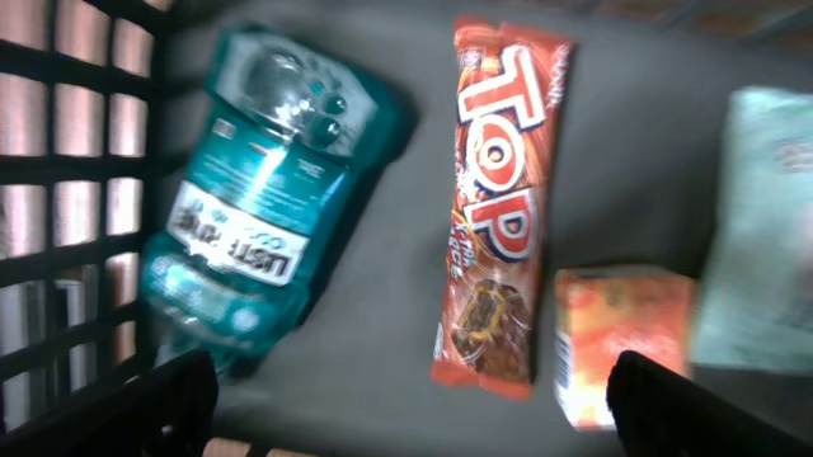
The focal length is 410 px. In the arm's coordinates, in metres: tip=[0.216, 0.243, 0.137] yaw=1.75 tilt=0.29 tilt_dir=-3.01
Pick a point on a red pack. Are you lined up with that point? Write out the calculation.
Red pack: pixel (512, 57)
Where the gripper would land: (404, 258)
Offset right in the image: about 0.048 m
Offset up in the image: about 0.095 m
Image right, in the arm's axes = (cos(yaw), sin(yaw)) = (cos(1.75), sin(1.75)) = (-0.178, 0.984)
Image up, in the arm's axes = (-sin(yaw), cos(yaw)) = (-0.984, -0.178)
Move = offset right * image right + offset up * image up = 0.048 * (-0.178, 0.984) + 0.095 * (-0.984, -0.178) = (-0.102, 0.030) m
New position = tip + move = (0.216, 0.243) + (-0.102, 0.030) = (0.114, 0.273) m
Distance to move = sqrt((-0.102)^2 + 0.030^2) = 0.106 m
Lined up (within 0.02 m)? 0.106 >= 0.02, so no
